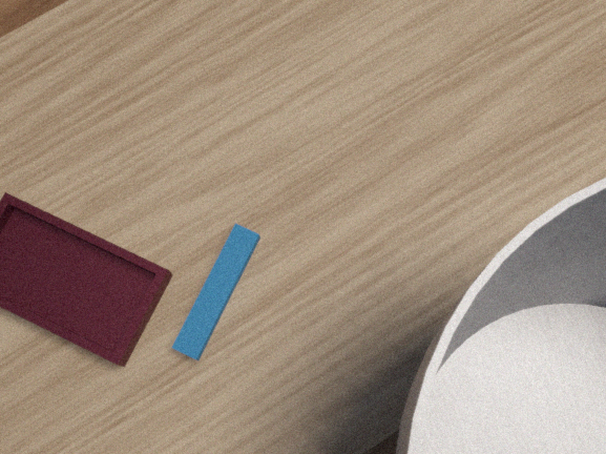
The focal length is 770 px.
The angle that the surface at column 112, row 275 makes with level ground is 0 deg.
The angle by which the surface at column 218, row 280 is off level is 0 deg.
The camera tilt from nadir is 14 deg.
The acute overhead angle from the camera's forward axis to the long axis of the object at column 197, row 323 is 30 deg.
